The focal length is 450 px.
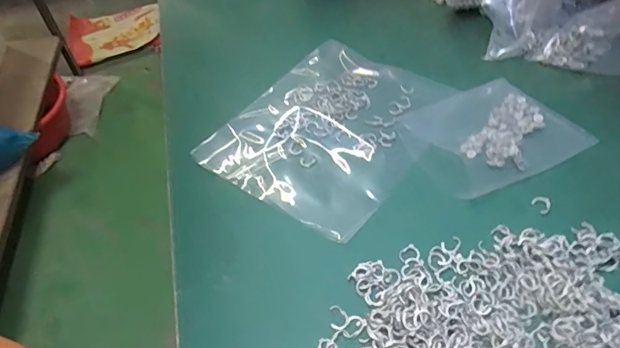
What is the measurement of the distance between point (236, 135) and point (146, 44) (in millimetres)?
1555

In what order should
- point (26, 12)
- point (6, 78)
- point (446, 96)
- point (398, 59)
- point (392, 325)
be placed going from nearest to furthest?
point (392, 325) → point (446, 96) → point (398, 59) → point (6, 78) → point (26, 12)

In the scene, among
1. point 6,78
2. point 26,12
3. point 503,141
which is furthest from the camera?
point 26,12

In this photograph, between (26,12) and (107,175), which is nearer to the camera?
(107,175)

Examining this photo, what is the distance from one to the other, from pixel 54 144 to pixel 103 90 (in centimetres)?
32.7

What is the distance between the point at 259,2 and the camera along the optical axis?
2.545 feet

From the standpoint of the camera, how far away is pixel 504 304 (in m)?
0.385

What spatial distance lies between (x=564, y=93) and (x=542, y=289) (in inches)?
12.11

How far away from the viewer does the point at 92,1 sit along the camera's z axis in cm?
228.8

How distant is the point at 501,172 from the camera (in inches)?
19.52

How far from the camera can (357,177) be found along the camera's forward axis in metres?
0.500

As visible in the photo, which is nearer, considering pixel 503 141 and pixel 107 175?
pixel 503 141

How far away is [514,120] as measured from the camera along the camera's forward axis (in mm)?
542

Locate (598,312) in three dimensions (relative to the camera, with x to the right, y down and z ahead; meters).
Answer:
(0.231, 0.111, 0.358)

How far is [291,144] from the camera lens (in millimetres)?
533

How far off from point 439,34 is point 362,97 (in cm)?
20.4

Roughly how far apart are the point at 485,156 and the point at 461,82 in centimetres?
14.2

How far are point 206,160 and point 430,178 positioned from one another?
0.836 feet

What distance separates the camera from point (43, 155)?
148.5cm

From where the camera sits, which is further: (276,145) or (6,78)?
(6,78)

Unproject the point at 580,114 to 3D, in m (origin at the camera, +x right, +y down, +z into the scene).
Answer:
(0.333, -0.073, 0.548)

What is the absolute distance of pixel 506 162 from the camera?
1.643ft

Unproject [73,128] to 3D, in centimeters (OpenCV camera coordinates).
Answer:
(-87.3, -16.8, 164.4)
